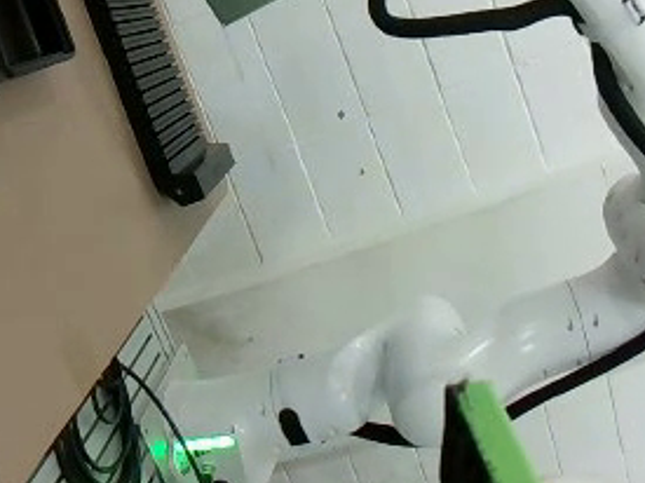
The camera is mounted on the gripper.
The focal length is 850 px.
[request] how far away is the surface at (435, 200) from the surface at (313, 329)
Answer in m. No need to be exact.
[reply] I'd say 0.45 m.
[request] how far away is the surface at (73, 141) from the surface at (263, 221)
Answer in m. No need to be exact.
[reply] I'd say 1.45 m.
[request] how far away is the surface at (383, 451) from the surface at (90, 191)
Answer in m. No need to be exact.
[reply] I'd say 1.67 m.
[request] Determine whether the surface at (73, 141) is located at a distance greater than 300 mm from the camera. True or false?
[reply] true
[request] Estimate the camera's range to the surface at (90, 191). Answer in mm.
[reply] It's roughly 709 mm from the lens.
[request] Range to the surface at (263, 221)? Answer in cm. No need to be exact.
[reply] Somewhere near 216 cm.
